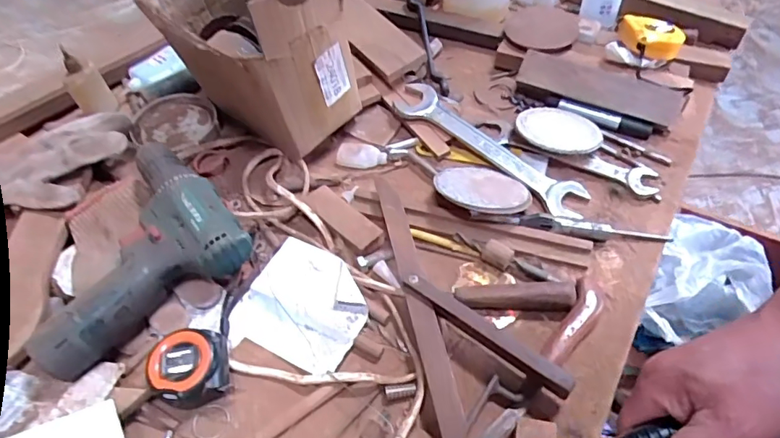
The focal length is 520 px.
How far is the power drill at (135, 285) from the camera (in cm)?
47.2
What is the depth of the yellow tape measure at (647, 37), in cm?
65.3
